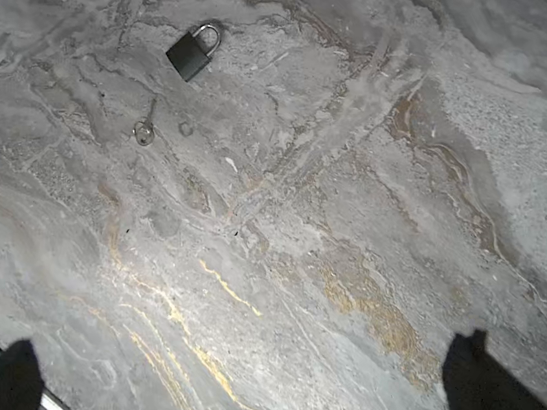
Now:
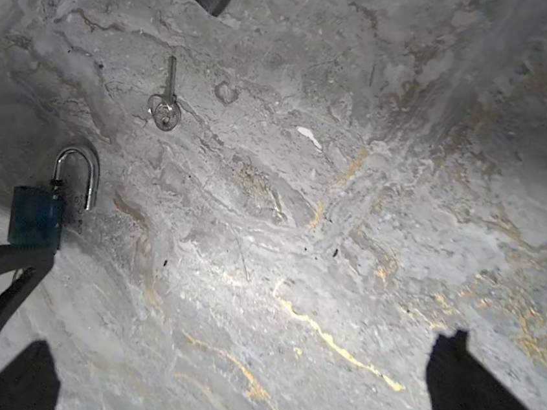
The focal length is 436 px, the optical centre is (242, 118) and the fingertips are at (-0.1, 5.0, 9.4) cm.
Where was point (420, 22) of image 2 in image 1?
[300, 111]
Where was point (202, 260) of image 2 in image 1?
[153, 231]
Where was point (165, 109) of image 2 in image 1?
[144, 132]
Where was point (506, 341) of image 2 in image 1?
[317, 289]
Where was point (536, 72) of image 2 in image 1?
[350, 150]
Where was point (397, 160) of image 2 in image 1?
[277, 185]
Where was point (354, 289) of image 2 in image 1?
[243, 256]
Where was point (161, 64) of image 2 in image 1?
[146, 103]
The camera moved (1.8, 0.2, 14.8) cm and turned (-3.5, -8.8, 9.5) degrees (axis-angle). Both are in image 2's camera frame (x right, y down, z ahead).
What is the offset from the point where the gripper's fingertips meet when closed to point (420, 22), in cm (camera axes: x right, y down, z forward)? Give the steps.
Match in image 1: (300, 111)
Lens distortion: small
Without the rotation = (300, 111) rotated by (3.5, 8.8, -9.5) degrees = (366, 68)
Parallax in x = 366 - 420 = -54 px
Pixels from centre = 366 - 242 = 124 px
Depth = (focal length * move right - pixels from centre * move ahead) / parallax = (436 * 1.8 - 124 * 14.8) / (-54) = (784.8 - 1835.2) / (-54) = -1050.4 / (-54) = 19.5 cm
Right of the camera ≈ 8.0 cm
Down from the camera ≈ -4.1 cm
From the fingertips = (right, down, depth) - fingertips = (8.0, -4.1, 19.5) - (-0.1, 5.0, 9.4) = (8.1, -9.1, 10.1) cm
If I closed now, would that point be between the fingertips? no
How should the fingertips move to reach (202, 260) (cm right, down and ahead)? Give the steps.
Match in image 1: (153, 231)
Lens distortion: small
Without the rotation = (153, 231) rotated by (3.5, 8.8, -9.5) degrees = (239, 209)
Parallax in y = 209 - 260 = -51 px
Pixels from centre = 209 - 118 = 91 px
Depth = (focal length * move down - pixels from centre * move ahead) / parallax = (436 * 0.2 - 91 * 14.8) / (-51) = (87.2 - 1346.8) / (-51) = -1259.6 / (-51) = 24.7 cm
Right of the camera ≈ -2.3 cm
Down from the camera ≈ 7.6 cm
From the fingertips = (right, down, depth) - fingertips = (-2.3, 7.6, 24.7) - (-0.1, 5.0, 9.4) = (-2.2, 2.6, 15.3) cm
If I closed now, would that point be between the fingertips? no
